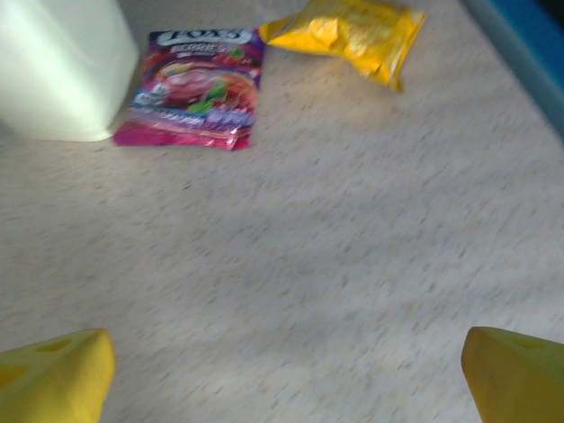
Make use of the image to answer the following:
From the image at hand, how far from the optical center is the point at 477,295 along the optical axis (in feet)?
0.776

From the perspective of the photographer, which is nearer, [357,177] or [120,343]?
[120,343]

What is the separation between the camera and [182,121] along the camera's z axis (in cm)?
30.7

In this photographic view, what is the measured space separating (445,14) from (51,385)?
18.06 inches

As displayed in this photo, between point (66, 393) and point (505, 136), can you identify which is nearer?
point (66, 393)

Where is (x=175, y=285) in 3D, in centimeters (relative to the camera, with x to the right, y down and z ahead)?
(-7.8, 5.5, 25.9)

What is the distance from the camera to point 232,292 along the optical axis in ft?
0.829

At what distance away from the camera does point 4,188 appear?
0.318m

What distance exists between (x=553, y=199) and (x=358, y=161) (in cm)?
15.0

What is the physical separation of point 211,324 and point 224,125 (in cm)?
16.4

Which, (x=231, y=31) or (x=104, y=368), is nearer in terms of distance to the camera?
(x=104, y=368)

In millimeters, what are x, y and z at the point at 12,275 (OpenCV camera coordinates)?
(-213, 51, 274)

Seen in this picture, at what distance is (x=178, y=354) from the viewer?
23.5cm

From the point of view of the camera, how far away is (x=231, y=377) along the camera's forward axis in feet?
0.737

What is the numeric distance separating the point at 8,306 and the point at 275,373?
0.208 meters

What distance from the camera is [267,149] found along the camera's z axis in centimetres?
31.3

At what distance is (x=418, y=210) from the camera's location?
271mm

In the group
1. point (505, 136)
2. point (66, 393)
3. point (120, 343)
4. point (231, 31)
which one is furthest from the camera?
point (231, 31)

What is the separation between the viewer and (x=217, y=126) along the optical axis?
0.304 meters

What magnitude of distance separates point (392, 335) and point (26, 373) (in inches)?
8.19

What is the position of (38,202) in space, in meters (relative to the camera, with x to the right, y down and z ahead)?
(-0.215, -0.008, 0.307)

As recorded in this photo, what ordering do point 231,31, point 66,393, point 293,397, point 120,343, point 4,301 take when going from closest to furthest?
point 66,393
point 293,397
point 120,343
point 4,301
point 231,31

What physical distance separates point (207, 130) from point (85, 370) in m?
0.248
